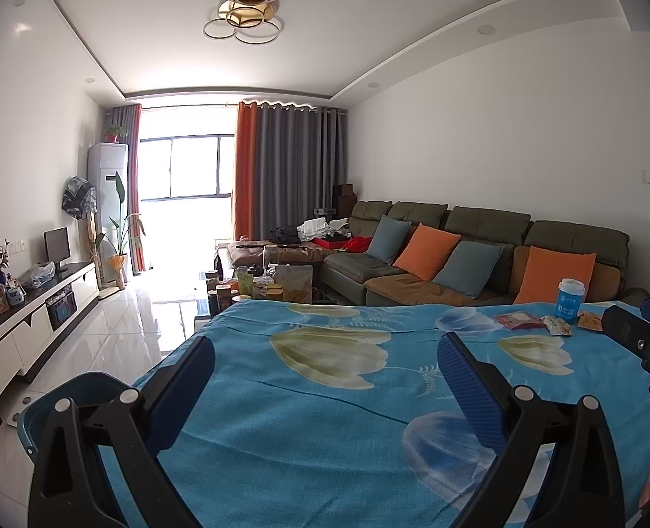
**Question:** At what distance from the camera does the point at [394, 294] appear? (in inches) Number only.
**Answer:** 60.8

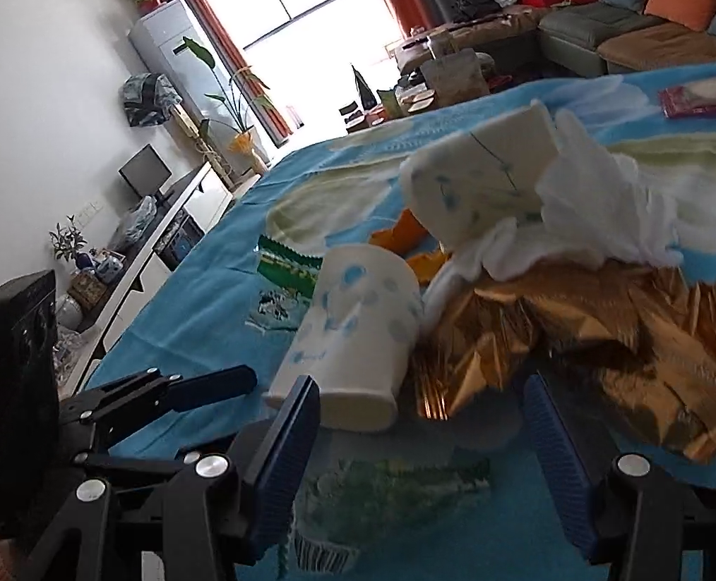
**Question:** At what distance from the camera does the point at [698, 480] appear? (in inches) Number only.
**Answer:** 3.7

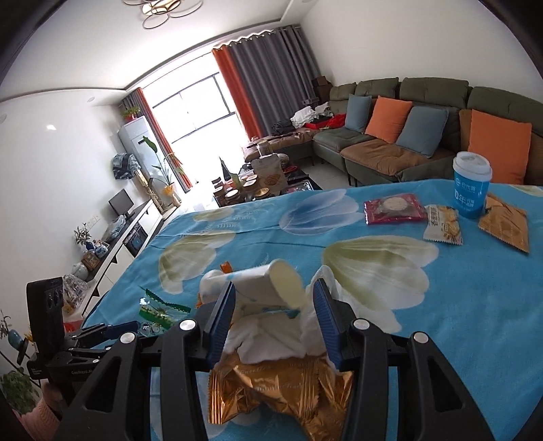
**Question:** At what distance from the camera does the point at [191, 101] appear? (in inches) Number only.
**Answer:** 121.3

